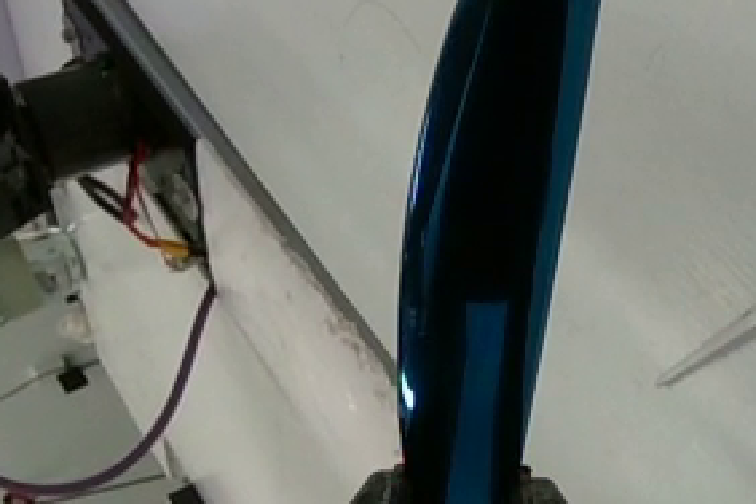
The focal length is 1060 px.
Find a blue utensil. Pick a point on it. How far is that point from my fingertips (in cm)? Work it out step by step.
Where the fingertips would meet: pixel (462, 497), depth ≈ 14.9 cm
Blue utensil: pixel (486, 247), depth ≈ 11.5 cm
Ahead = object depth - fingertip depth = 11.5 - 14.9 = -3.4 cm
Right of the fingertips ≈ 0.3 cm
Down from the fingertips ≈ -3.2 cm
Distance = √(ahead² + right² + down²) = √((-3.4)² + 0.3² + (-3.2)²) = 4.7 cm
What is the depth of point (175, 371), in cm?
87.7
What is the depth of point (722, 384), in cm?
26.9
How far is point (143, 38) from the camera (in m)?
0.589
